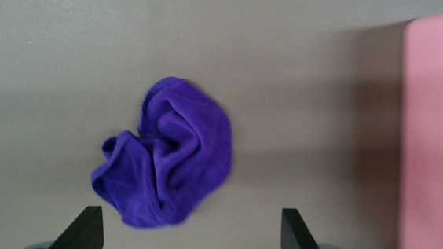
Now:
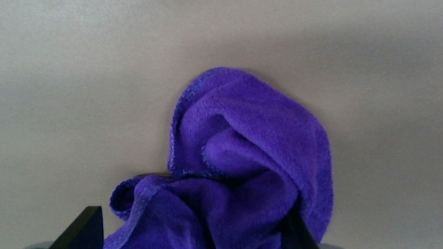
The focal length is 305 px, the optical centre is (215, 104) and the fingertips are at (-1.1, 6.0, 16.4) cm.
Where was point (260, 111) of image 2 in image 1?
[187, 100]
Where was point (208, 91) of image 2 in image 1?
[163, 88]
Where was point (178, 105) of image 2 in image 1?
[147, 95]
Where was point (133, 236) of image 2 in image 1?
[112, 167]
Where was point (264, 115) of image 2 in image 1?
[189, 102]
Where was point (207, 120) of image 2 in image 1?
[161, 104]
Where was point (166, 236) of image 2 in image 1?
[132, 168]
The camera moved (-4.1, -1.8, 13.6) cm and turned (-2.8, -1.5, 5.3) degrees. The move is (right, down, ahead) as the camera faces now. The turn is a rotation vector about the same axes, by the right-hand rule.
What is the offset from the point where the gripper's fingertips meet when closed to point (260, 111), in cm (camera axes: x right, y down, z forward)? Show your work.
Same point in image 1: (187, 100)
Lens distortion: small
Without the rotation = (187, 100) rotated by (2.8, 1.5, -5.3) degrees = (194, 87)
Shift in x = 194 - 260 = -66 px
Pixels from centre = 194 - 215 = -21 px
Depth = (focal length · move right - pixels from centre · move ahead) / shift = (305 · (-4.1) - (-21) · 13.6) / (-66) = (-1250.5 - (-285.6)) / (-66) = -964.9 / (-66) = 14.6 cm
Right of the camera = (x - centre x) · depth / focal length = (260 - 215) · 14.6 / 305 = 2.2 cm
Down from the camera = (y - centre y) · depth / focal length = (111 - 104) · 14.6 / 305 = 0.3 cm
Offset = (right, down, depth) - fingertips = (2.2, 0.3, 14.6) - (-1.1, 6.0, 16.4) = (3.3, -5.7, -1.8) cm
Between the fingers? no
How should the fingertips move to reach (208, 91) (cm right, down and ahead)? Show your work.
Same point in image 1: (163, 88)
Lens distortion: small
Without the rotation = (163, 88) rotated by (2.8, 1.5, -5.3) degrees = (169, 78)
Shift in x = 169 - 208 = -39 px
Pixels from centre = 169 - 215 = -46 px
Depth = (focal length · move right - pixels from centre · move ahead) / shift = (305 · (-4.1) - (-46) · 13.6) / (-39) = (-1250.5 - (-625.6)) / (-39) = -624.9 / (-39) = 16.0 cm
Right of the camera = (x - centre x) · depth / focal length = (208 - 215) · 16.0 / 305 = -0.4 cm
Down from the camera = (y - centre y) · depth / focal length = (91 - 104) · 16.0 / 305 = -0.7 cm
Offset = (right, down, depth) - fingertips = (-0.4, -0.7, 16.0) - (-1.1, 6.0, 16.4) = (0.7, -6.7, -0.4) cm
Between the fingers? no
